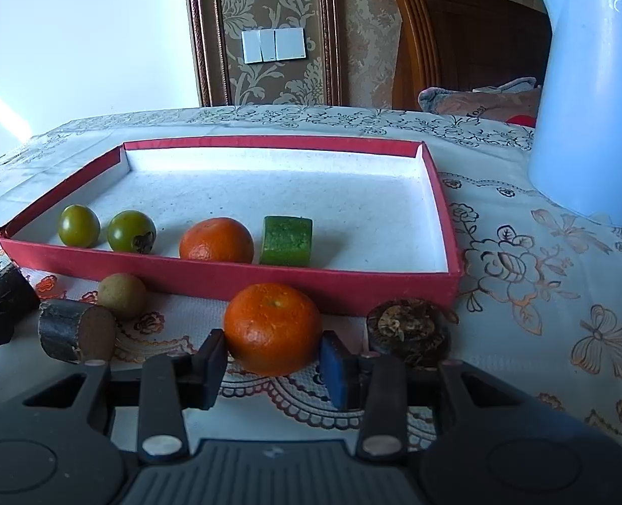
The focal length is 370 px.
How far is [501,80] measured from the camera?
1.231 metres

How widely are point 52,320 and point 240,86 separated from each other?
895mm

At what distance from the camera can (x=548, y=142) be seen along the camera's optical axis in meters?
0.302

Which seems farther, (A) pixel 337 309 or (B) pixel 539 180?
(B) pixel 539 180

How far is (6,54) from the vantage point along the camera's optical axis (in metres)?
0.617

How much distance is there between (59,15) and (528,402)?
1.084m

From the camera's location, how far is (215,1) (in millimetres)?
754

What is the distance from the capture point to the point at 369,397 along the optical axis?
0.075m

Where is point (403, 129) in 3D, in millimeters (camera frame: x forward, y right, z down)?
(471, 126, -163)

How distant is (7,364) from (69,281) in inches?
3.13

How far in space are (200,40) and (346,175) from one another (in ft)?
2.324

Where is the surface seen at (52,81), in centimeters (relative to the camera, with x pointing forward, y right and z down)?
(72.3, -65.7, -44.6)

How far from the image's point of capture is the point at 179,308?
0.205m

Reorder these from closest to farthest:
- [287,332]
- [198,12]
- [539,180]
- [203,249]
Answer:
[287,332]
[203,249]
[539,180]
[198,12]

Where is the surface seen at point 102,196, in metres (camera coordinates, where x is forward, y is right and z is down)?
(0.330, -0.206, -0.056)

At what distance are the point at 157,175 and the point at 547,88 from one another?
0.415m

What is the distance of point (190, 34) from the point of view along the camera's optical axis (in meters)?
0.776

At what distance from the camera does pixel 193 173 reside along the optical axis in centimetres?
36.2

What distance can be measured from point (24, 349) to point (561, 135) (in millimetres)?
455

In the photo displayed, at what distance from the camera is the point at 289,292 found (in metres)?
0.147

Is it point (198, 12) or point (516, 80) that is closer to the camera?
point (198, 12)

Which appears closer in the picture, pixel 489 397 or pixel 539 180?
pixel 489 397

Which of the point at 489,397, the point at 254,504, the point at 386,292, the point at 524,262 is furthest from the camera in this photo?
the point at 524,262
